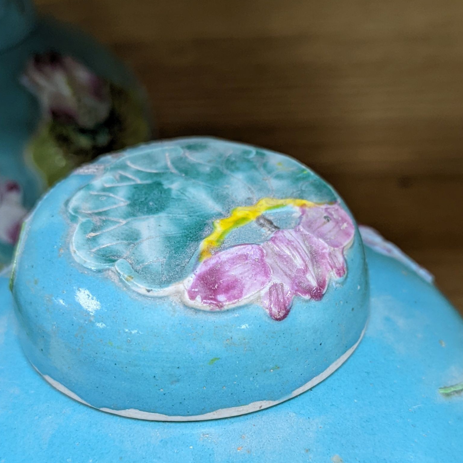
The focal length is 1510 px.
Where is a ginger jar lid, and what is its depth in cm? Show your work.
Position in the image: (190, 282)
Edges: (15, 293), (365, 271)
Span in pixels = √((365 - 15)² + (293 - 271)²) = 351 px
Physical span ≈ 10.1 cm
Distance from the camera = focal length × physical span / span in pixels = 1510 × 10.1 / 351 = 43.5 cm
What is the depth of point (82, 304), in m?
0.426
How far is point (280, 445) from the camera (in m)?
0.427
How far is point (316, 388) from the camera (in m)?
0.441
